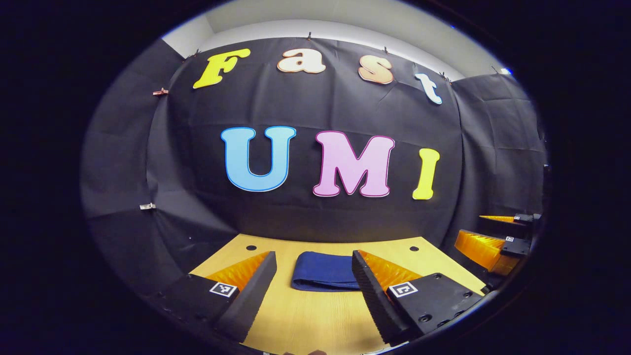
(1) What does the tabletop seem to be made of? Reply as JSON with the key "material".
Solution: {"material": "wood"}
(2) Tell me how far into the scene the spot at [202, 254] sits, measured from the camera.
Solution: 646 mm
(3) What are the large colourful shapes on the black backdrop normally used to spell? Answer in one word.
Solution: Words
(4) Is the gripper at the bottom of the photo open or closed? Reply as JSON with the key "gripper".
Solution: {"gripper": "open"}
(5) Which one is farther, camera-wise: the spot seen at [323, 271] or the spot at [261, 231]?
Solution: The spot at [261, 231]
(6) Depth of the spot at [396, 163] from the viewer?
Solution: 696 mm
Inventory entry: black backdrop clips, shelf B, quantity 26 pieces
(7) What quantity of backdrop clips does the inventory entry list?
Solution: 26 pieces
